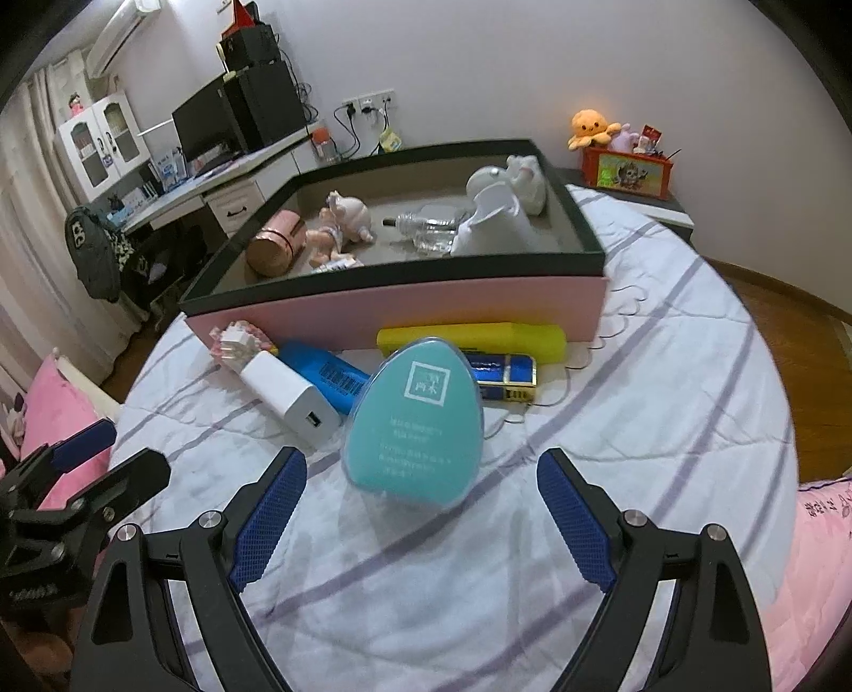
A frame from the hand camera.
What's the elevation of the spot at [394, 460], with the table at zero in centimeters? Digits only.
3.5
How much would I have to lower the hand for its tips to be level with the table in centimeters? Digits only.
2.0
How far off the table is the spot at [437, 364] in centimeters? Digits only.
3.8
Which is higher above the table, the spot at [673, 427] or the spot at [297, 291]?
spot at [297, 291]
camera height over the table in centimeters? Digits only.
14.2
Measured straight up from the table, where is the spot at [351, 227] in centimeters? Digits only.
2.3
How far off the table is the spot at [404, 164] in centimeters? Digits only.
3.9
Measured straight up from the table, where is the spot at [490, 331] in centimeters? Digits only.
1.8
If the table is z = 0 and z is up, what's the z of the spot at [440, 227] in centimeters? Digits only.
2.2
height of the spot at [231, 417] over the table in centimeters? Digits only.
0.0
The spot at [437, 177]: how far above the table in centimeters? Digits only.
1.9
